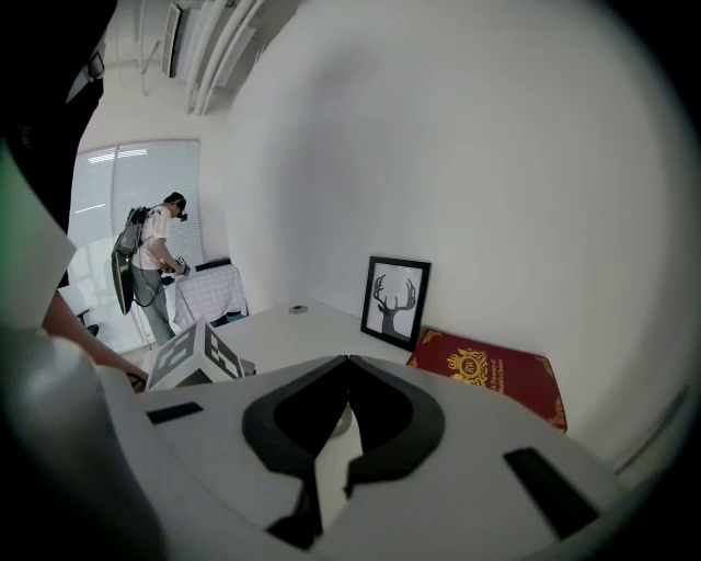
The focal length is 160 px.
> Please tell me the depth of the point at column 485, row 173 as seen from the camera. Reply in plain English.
It's roughly 21.7 centimetres from the lens.
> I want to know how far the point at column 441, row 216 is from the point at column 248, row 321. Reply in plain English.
About 61.3 centimetres apart.
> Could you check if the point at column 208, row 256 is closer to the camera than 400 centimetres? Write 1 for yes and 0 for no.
1
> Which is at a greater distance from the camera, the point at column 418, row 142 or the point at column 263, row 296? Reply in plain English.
The point at column 263, row 296 is the farther one.
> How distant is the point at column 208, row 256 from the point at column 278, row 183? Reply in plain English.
They're about 174.7 centimetres apart.
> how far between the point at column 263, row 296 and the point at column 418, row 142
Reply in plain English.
roughly 117.9 centimetres
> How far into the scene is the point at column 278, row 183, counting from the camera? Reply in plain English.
Estimated at 64.6 centimetres.
